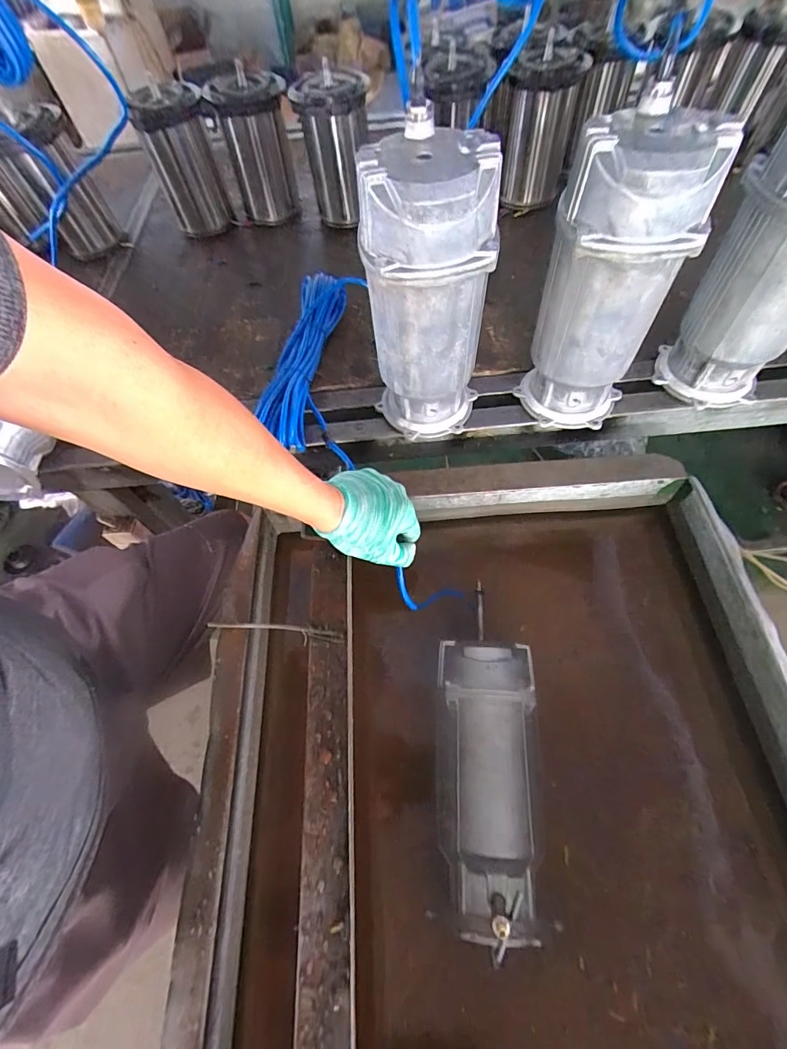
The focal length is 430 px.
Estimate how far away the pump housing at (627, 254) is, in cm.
47.9
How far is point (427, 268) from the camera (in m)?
0.43
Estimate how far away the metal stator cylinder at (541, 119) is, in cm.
77.1
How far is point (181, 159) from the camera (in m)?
0.78
